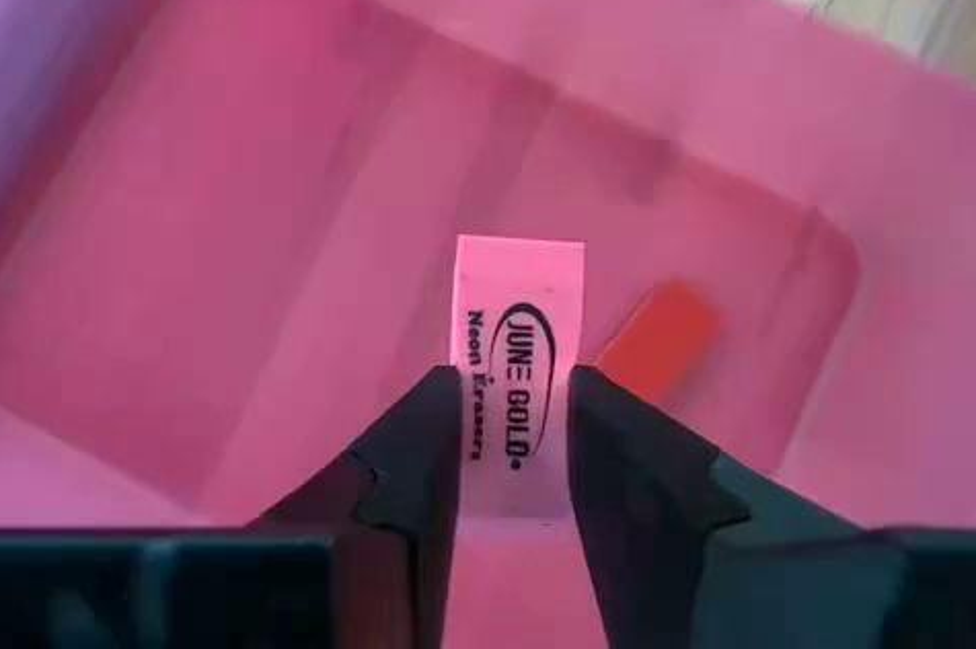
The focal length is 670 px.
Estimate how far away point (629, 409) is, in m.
0.088
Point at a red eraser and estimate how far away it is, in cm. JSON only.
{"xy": [662, 337], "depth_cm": 18.9}
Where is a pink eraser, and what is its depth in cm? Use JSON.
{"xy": [520, 354], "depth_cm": 10.2}
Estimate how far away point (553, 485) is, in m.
0.101
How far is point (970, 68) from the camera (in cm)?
20.6
